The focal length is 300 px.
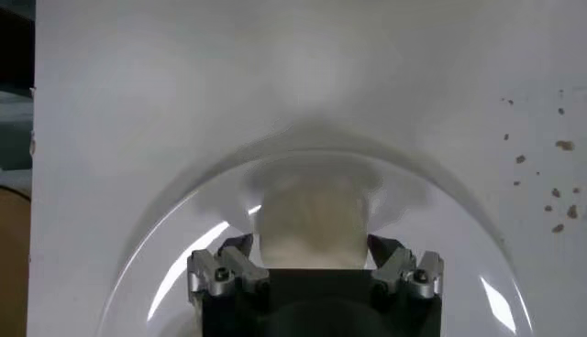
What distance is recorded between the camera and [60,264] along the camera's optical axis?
0.793 ft

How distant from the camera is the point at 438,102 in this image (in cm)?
25.4

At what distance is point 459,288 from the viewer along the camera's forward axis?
23.3 cm

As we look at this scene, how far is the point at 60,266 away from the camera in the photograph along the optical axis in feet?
0.792

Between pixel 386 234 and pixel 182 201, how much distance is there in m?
0.159

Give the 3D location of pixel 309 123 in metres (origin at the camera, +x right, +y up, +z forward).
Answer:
(0.011, 0.039, 0.252)

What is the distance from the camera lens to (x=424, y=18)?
260mm

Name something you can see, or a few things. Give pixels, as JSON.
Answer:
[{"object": "bun", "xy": [310, 220]}]

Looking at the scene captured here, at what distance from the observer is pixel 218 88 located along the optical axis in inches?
9.98

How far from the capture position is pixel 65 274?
24.1 cm

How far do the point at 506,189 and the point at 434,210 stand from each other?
7.3cm

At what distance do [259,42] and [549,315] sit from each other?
0.329 meters

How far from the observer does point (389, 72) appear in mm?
256

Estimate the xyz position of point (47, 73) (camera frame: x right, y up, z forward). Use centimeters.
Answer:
(-21.3, 8.2, 25.4)

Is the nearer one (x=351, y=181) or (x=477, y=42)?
(x=351, y=181)

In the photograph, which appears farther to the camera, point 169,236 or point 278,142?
point 278,142

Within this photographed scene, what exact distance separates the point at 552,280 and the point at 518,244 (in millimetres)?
39
